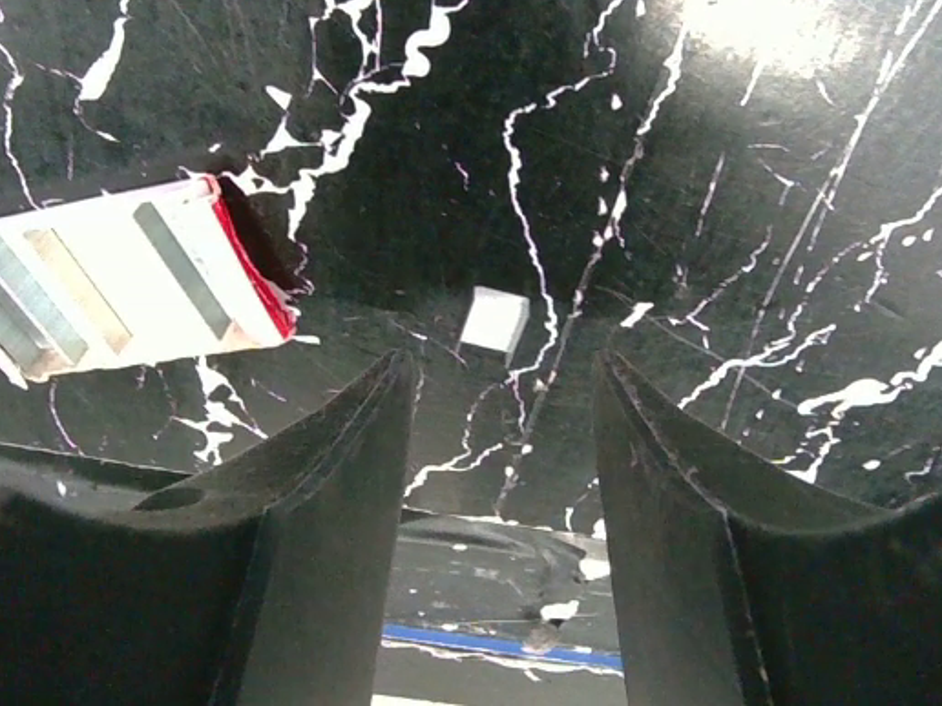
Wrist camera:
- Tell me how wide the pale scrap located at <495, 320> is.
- 1.3 cm
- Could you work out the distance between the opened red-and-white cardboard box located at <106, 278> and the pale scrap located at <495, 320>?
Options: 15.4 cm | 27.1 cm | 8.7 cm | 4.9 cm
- 8.7 cm
